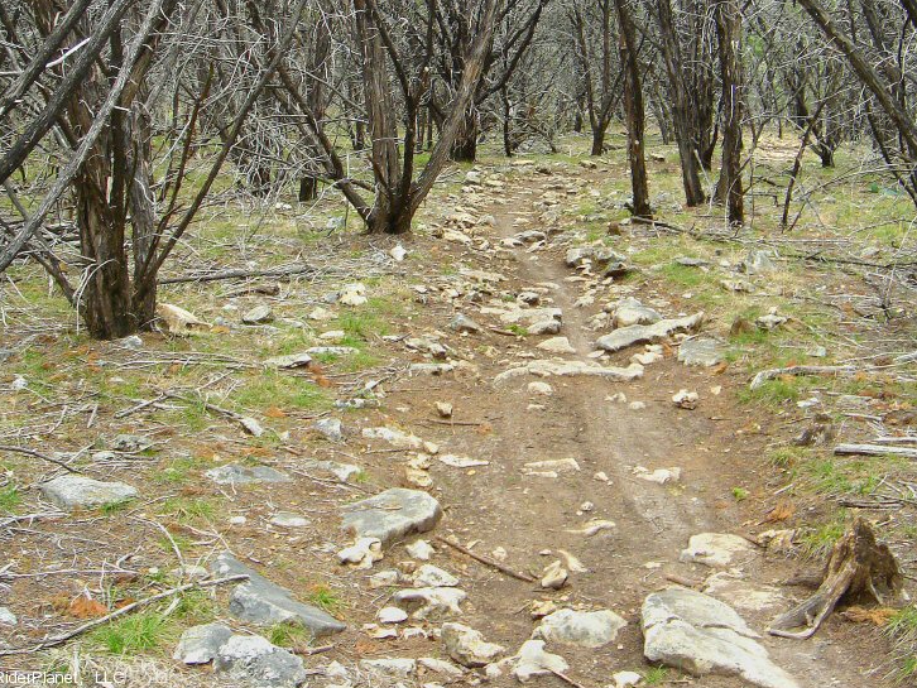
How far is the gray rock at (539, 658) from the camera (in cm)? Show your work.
Endpoints: (512, 666), (568, 666)
True size ~ 17.7 cm
Size in the image = 568 - 512 = 56 px
Focal length ~ 940 px
Distance from the camera = focal length * true size / size in the image = 940 * 17.7 / 56 = 297.1 cm
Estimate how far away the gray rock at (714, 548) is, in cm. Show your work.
Endpoints: (684, 547), (754, 551)
True size ~ 28.1 cm
Size in the image = sqrt((754 - 684)**2 + (551 - 547)**2) = 70 px
Distance from the camera = focal length * true size / size in the image = 940 * 28.1 / 70 = 377.3 cm
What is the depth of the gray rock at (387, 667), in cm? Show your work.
Endpoints: (360, 667), (415, 667)
True size ~ 17.0 cm
Size in the image = 415 - 360 = 55 px
Distance from the camera = focal length * true size / size in the image = 940 * 17.0 / 55 = 290.5 cm
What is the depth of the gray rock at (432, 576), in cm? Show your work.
Endpoints: (411, 580), (458, 580)
True size ~ 18.1 cm
Size in the image = 458 - 411 = 47 px
Distance from the camera = focal length * true size / size in the image = 940 * 18.1 / 47 = 362.0 cm
